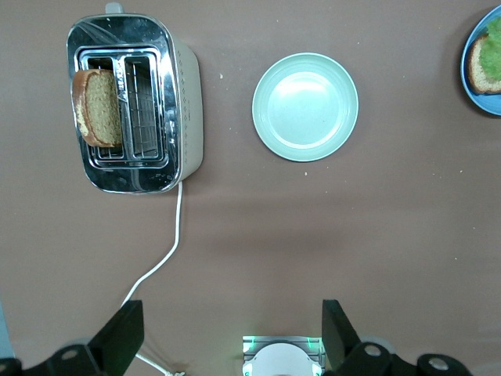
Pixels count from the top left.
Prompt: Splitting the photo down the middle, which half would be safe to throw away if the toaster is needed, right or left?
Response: right

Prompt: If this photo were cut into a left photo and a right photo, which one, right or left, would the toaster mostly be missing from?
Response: right

